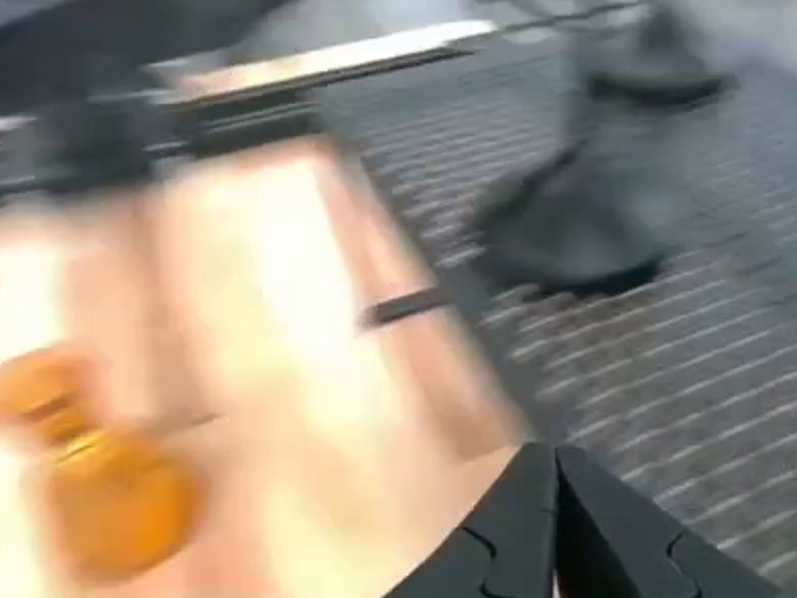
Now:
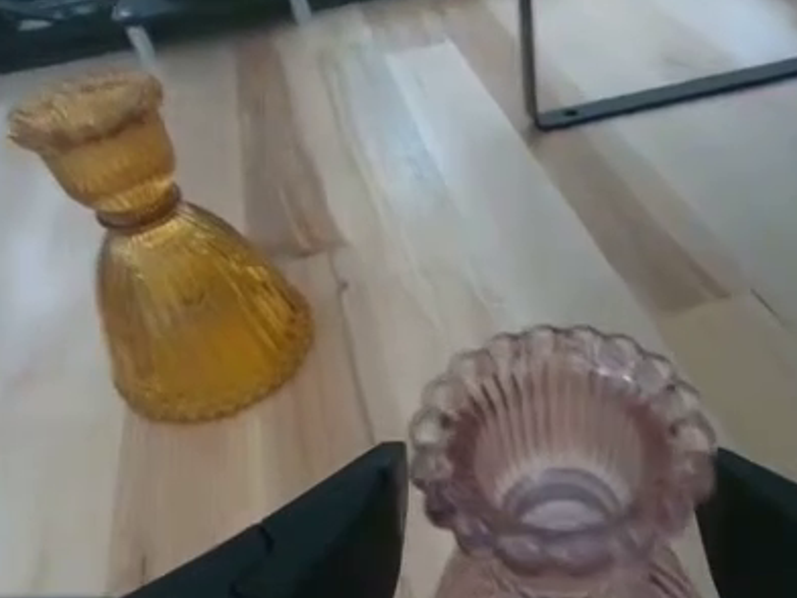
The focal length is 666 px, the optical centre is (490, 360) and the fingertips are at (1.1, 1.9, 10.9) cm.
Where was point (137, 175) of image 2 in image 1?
[66, 402]
